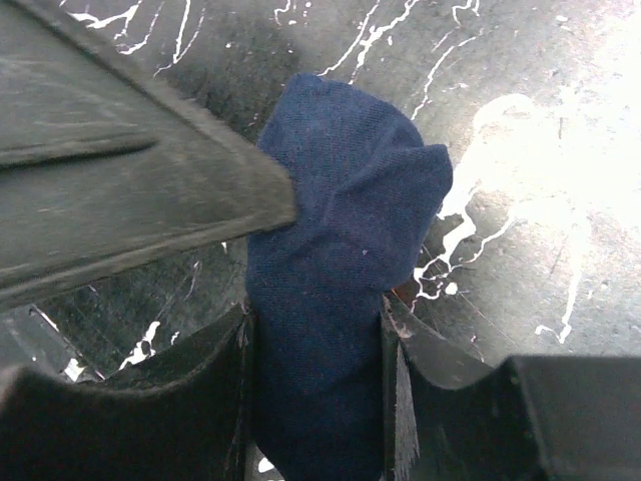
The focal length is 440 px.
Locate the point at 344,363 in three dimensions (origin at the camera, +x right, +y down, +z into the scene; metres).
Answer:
(0.006, 0.032, 0.111)

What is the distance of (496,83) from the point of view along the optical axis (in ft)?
0.508

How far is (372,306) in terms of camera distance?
0.377 feet

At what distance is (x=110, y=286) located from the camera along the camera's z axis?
0.698 ft

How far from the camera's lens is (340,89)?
0.375 feet

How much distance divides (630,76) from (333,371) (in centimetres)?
13.9

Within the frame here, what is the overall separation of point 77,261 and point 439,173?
0.088 m

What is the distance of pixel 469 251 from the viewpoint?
0.528 feet

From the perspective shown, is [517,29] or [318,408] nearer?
[318,408]

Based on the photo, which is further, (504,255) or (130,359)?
(130,359)

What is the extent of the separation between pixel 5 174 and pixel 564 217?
159 millimetres

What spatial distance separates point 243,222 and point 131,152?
26 millimetres

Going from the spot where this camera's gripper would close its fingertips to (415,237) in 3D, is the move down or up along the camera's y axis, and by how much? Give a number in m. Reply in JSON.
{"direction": "up", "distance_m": 0.020}

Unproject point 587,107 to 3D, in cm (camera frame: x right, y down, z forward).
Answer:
(9.3, -4.6, 14.6)

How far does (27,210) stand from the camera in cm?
8.0

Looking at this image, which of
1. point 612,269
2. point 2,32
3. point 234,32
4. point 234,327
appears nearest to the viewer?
point 2,32

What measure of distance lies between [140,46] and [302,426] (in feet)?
0.584

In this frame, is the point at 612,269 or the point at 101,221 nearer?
the point at 101,221

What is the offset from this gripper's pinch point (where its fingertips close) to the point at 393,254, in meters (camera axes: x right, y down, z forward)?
(0.019, -0.016, -0.036)

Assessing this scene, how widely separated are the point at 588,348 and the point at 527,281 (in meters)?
0.032

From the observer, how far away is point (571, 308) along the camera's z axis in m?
0.151

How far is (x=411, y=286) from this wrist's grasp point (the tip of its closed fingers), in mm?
40

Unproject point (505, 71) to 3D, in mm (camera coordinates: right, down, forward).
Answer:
(67, -61, 153)

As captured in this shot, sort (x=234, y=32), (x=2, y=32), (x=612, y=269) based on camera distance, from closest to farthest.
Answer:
(x=2, y=32)
(x=612, y=269)
(x=234, y=32)

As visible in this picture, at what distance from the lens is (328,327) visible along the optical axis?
111 millimetres

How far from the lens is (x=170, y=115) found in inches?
3.47

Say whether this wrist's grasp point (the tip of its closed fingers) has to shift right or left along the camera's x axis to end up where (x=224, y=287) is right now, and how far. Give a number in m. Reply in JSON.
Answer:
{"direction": "left", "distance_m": 0.042}
